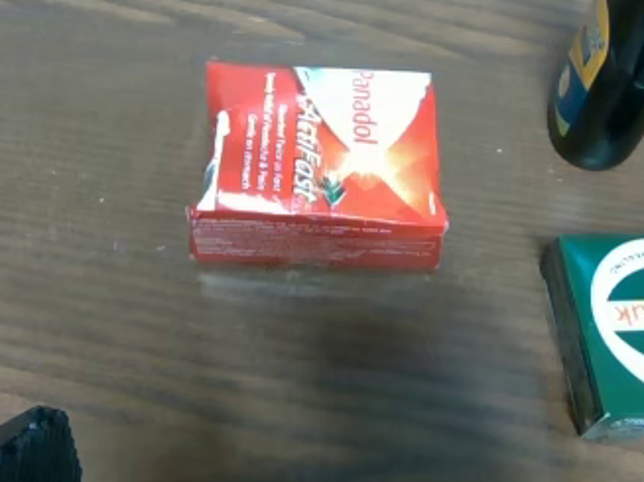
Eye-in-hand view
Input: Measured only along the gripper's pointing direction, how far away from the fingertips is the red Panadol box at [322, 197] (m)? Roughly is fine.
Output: 0.12 m
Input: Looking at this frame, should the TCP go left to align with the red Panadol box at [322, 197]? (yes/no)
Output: yes
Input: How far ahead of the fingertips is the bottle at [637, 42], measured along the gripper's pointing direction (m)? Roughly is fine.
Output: 0.15 m
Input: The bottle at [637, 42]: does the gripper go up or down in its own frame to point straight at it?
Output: up
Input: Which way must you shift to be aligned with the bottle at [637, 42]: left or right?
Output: right
